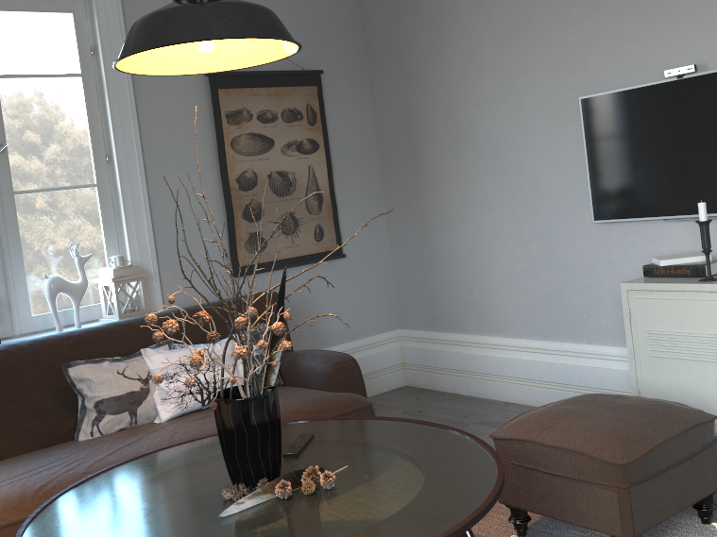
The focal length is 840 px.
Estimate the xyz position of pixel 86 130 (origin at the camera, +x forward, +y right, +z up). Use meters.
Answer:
(4.18, -1.37, 0.70)

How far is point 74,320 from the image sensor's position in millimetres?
4139

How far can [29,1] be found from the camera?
3996mm

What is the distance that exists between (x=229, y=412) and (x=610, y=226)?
2.44m

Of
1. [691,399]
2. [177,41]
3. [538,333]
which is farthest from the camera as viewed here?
[538,333]

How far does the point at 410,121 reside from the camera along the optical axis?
500 centimetres

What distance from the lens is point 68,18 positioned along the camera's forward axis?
13.5 feet

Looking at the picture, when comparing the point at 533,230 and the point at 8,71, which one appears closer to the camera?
the point at 8,71

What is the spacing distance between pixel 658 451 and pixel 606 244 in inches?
65.8

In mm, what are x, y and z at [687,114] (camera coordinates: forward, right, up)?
(3583, 1408, 660)

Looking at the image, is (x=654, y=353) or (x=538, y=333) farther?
(x=538, y=333)

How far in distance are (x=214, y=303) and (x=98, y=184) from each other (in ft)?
2.98

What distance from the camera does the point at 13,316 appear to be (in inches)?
156

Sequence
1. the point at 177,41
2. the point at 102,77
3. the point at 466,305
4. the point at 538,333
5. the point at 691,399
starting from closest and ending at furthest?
the point at 177,41 → the point at 691,399 → the point at 102,77 → the point at 538,333 → the point at 466,305

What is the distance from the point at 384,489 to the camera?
2.20m

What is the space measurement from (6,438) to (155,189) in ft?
5.12

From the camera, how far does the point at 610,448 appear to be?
8.30ft

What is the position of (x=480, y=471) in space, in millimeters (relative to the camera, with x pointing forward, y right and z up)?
(2239, 321, -534)

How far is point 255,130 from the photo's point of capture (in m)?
4.68

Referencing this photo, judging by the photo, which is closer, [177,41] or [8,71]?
[177,41]

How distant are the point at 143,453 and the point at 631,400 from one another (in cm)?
165

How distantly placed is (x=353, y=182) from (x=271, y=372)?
9.70 feet

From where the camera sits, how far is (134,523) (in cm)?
217
